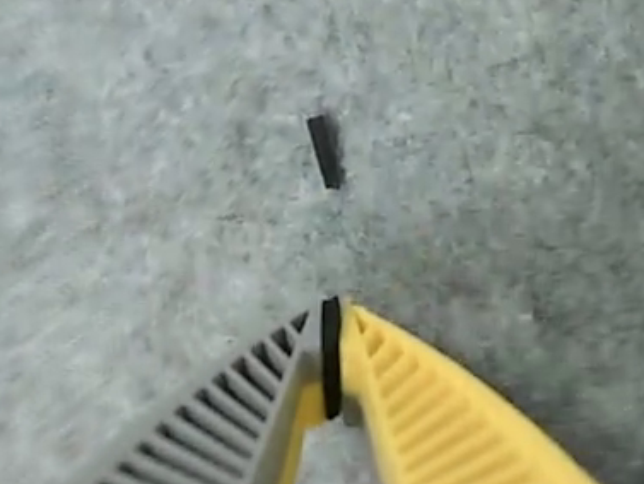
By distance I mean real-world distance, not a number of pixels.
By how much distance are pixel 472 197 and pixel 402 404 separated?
0.121ft

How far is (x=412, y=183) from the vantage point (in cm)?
12.6

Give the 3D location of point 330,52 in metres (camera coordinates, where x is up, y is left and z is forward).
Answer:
(0.032, -0.001, 0.129)

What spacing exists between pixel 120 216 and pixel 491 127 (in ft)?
0.207

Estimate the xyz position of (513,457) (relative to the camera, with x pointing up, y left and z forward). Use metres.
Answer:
(-0.026, -0.023, 0.094)

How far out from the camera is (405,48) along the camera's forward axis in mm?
127

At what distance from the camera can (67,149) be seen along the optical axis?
132 mm

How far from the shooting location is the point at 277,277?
12.9 centimetres

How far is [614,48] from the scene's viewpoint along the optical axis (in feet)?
0.399

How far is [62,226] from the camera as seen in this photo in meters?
0.132

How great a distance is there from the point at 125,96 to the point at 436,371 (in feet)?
0.225

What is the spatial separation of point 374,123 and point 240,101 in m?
0.023

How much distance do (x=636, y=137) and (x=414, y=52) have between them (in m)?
0.039

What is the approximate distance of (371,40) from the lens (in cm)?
12.8

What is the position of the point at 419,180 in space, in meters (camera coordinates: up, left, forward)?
(0.010, -0.016, 0.126)

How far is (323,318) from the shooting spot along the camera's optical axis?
12.3 cm

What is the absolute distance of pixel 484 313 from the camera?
0.407 ft
